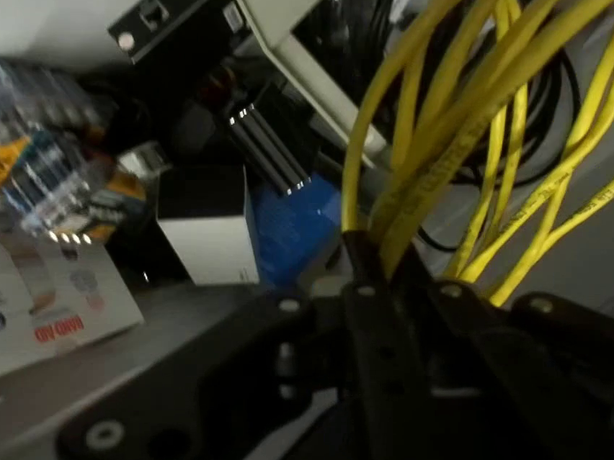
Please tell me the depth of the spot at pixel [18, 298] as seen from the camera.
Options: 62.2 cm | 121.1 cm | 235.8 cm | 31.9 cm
31.9 cm
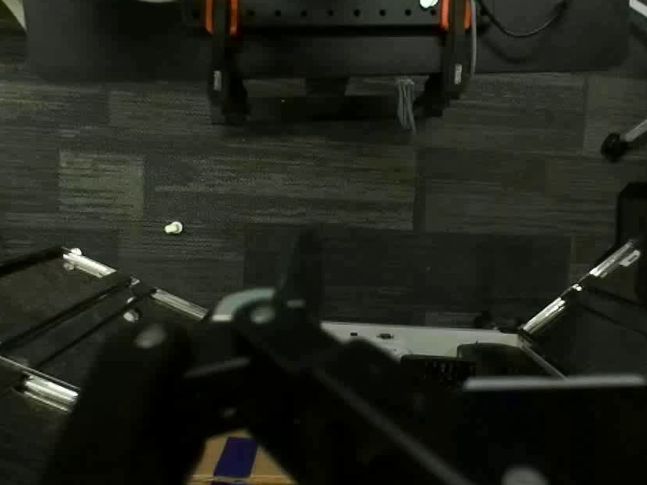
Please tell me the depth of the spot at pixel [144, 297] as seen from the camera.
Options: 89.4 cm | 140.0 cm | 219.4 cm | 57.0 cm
140.0 cm
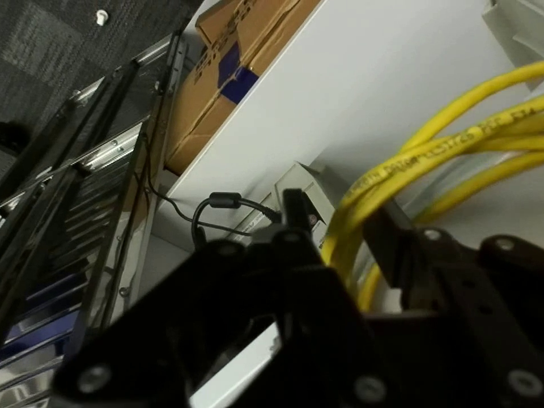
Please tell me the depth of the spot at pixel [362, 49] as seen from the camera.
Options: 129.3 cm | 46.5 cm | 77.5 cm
46.5 cm
